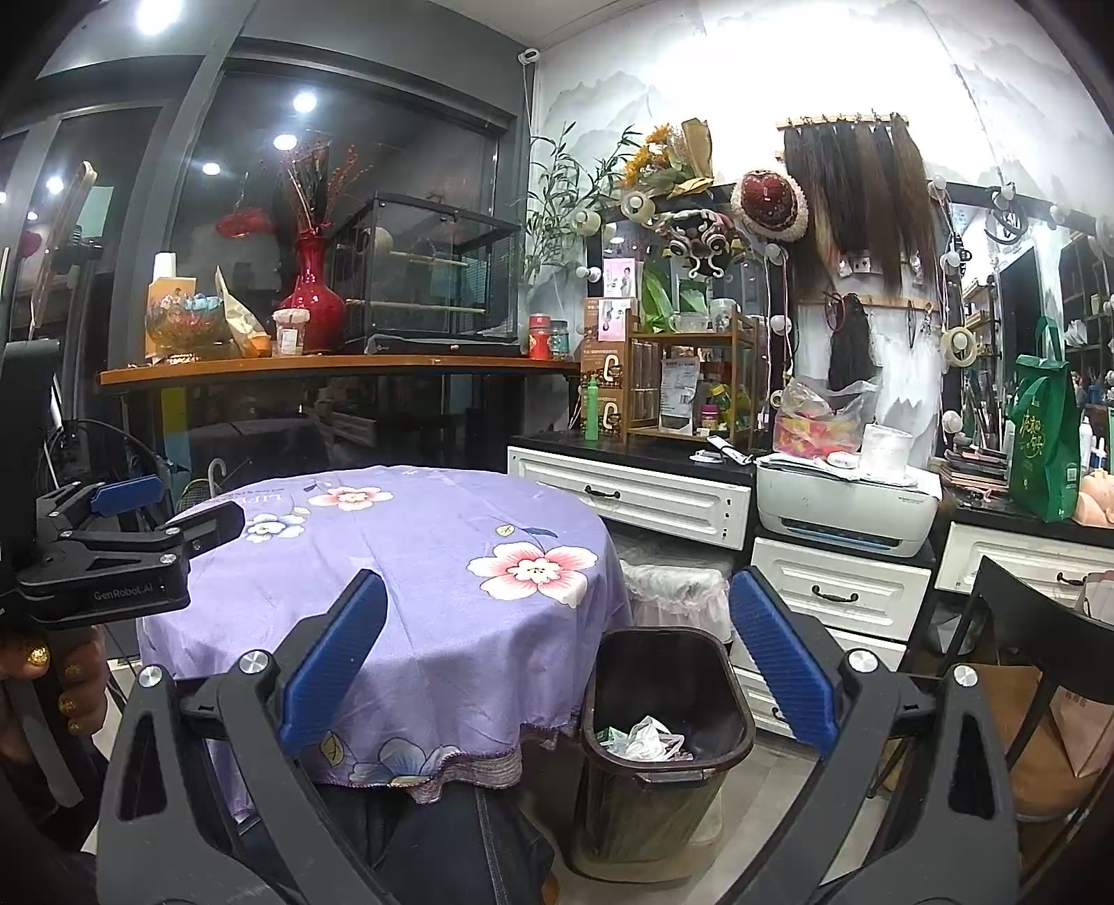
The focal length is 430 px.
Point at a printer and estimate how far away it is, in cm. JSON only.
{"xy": [806, 498], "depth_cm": 75.6}
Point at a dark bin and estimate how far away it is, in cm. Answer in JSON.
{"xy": [636, 812], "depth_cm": 37.9}
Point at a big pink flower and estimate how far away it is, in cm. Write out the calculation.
Location: (520, 570)
Endpoints: (468, 565), (586, 579)
Span in pixels = sqrt((586 - 468)^2 + (579 - 565)^2) = 119 px
Real span ≈ 14.4 cm
Distance = focal length * real span / span in pixels = 430 * 14.4 / 119 = 52.0 cm
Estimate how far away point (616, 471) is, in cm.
110.6
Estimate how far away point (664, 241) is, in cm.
126.0
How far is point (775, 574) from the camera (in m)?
0.843
